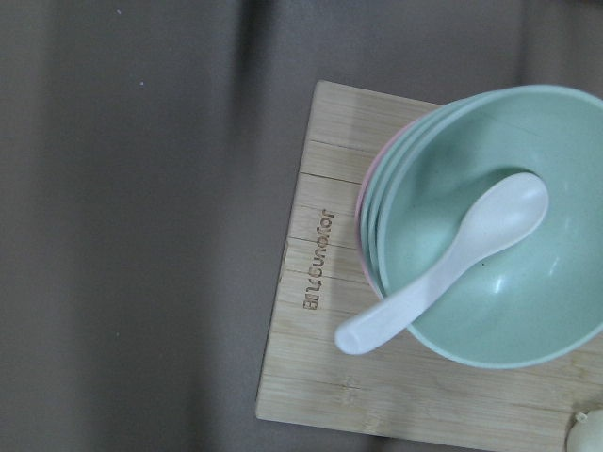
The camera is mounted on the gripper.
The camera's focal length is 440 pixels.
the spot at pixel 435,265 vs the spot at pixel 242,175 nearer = spot at pixel 435,265
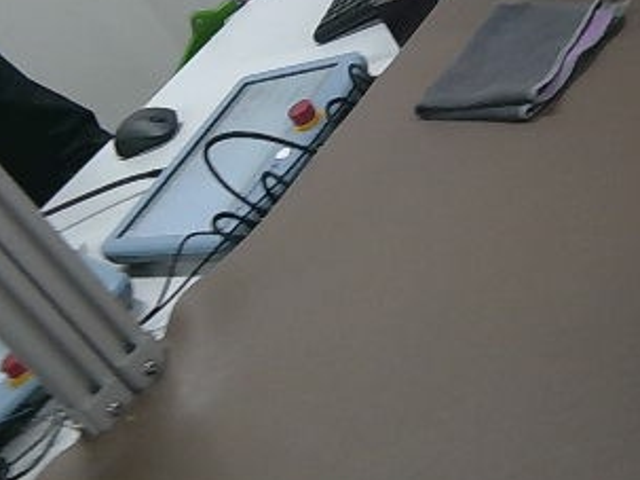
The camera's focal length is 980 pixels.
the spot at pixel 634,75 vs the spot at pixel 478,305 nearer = spot at pixel 478,305
